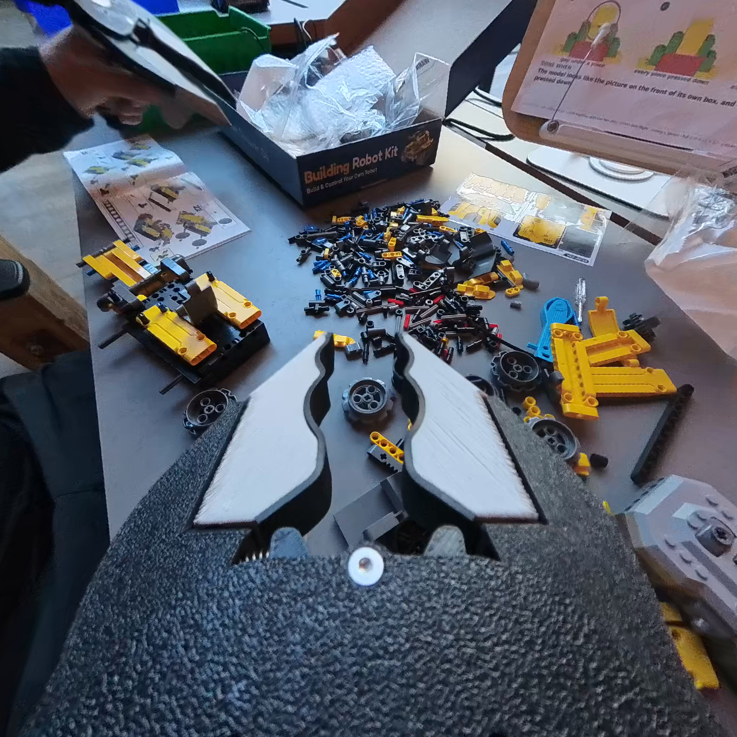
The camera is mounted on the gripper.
What's the camera depth reading for the surface at 399,52 (mm)? -> Approximately 503mm.
please estimate depth for the surface at 440,80
[mm] -> Approximately 398mm.
Check if the surface at 371,225 is closer to camera than the surface at 114,517. True or false? -> False.
